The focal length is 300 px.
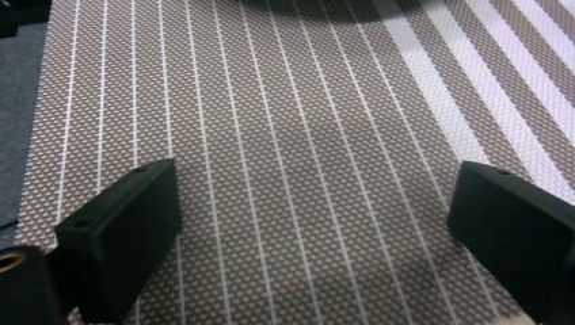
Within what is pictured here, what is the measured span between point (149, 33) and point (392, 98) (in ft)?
0.37

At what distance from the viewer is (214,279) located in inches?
3.58

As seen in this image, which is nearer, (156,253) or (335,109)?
(156,253)

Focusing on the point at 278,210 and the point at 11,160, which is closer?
the point at 278,210

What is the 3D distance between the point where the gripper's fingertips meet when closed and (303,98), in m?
0.04

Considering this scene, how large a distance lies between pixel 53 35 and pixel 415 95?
0.537 feet

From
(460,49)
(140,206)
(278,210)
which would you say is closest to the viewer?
(140,206)

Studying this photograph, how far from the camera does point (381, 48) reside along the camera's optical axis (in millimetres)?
132

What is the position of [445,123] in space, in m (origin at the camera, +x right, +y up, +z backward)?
(0.062, 0.015, -0.115)

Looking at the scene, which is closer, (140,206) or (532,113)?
(140,206)

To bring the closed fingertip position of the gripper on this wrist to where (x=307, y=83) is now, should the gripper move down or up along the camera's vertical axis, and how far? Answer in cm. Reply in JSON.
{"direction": "up", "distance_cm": 4.1}

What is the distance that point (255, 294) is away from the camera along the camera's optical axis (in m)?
0.09

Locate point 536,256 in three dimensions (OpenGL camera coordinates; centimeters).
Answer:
(5.3, -2.0, -6.2)

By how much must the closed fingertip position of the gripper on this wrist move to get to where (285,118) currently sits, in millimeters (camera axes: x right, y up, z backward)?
(-10, 25, -2)

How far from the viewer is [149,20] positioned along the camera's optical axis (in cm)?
13.9

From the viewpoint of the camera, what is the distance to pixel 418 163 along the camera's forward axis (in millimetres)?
108

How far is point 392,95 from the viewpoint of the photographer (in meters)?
0.12

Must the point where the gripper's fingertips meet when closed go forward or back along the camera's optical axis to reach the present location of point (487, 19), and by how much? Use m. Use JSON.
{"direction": "forward", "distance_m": 0.026}

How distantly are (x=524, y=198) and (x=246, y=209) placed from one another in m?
0.08

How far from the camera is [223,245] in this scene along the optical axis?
0.313 feet

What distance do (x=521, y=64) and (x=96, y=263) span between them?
0.17 metres

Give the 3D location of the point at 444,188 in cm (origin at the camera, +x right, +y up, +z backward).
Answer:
(5.5, -0.9, -10.4)

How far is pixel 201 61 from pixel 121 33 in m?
0.04

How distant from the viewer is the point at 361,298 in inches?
3.49

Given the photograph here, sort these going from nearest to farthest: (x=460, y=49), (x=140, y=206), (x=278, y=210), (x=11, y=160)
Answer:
1. (x=140, y=206)
2. (x=278, y=210)
3. (x=460, y=49)
4. (x=11, y=160)

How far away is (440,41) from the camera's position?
134mm

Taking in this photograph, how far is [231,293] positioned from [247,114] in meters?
0.07
